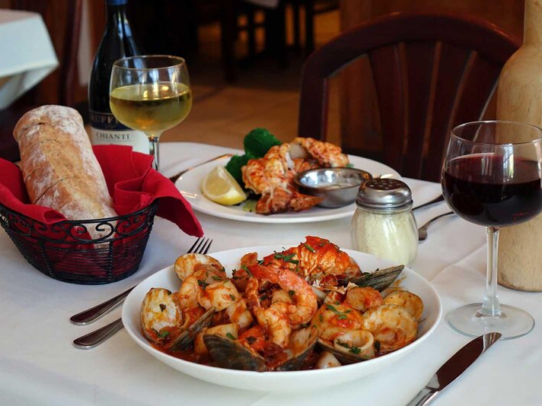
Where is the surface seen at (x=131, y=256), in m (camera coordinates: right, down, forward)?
(-0.19, 0.07, 1.02)

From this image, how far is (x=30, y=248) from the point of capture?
100 centimetres

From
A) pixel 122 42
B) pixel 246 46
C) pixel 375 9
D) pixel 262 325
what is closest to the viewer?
pixel 262 325

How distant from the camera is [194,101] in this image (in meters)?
5.39

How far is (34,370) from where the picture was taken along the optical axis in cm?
81

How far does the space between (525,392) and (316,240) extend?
0.98 ft

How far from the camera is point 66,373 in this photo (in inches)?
31.4

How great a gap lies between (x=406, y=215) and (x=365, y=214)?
0.18 feet

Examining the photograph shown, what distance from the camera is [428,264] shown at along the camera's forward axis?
104 centimetres

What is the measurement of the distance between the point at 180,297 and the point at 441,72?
103 centimetres

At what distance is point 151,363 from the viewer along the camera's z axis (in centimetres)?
80

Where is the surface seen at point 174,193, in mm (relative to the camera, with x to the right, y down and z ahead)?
(-131, -13, 1038)

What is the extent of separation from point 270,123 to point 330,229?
3.60 m

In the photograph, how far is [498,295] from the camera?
3.12 feet

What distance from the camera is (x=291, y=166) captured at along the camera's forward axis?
4.30 feet

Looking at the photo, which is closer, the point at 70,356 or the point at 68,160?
the point at 70,356

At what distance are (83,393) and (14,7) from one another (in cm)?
255

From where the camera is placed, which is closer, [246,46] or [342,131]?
[342,131]

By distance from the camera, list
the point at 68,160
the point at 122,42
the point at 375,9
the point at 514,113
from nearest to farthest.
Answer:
the point at 514,113 < the point at 68,160 < the point at 122,42 < the point at 375,9

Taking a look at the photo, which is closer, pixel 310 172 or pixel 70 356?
pixel 70 356

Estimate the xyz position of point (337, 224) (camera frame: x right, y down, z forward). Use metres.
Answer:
(0.10, 0.03, 1.19)

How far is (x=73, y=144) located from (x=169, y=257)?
218 mm

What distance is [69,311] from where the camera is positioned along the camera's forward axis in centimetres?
94
